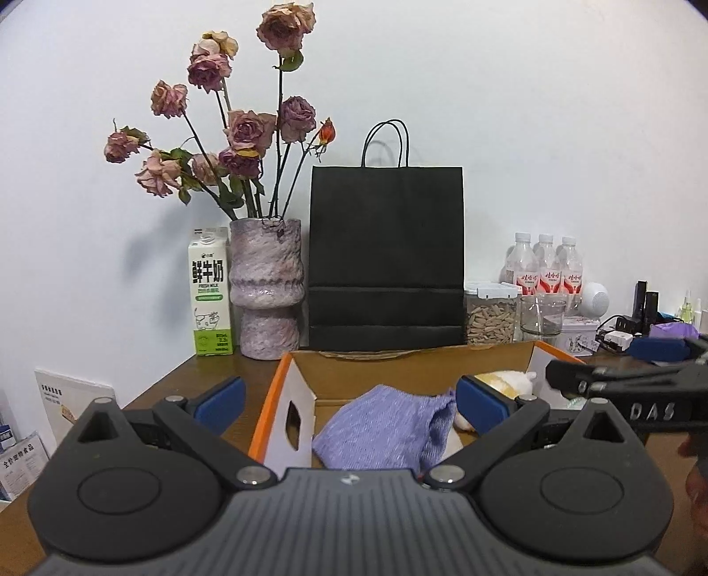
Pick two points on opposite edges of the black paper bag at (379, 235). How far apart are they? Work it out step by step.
Real size ≈ 25.2 cm
Opposite edges: (309, 236), (463, 234)
Size in pixels = sqrt((463 - 309)^2 + (236 - 234)^2) = 154 px
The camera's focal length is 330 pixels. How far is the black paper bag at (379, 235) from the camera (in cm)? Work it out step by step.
Depth = focal length * real size / size in pixels = 330 * 25.2 / 154 = 54.0 cm
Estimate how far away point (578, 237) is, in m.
0.624
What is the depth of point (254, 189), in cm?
59.7
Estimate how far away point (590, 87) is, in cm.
55.7
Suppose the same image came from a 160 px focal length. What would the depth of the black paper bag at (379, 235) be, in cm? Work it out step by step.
Depth = focal length * real size / size in pixels = 160 * 25.2 / 154 = 26.2 cm
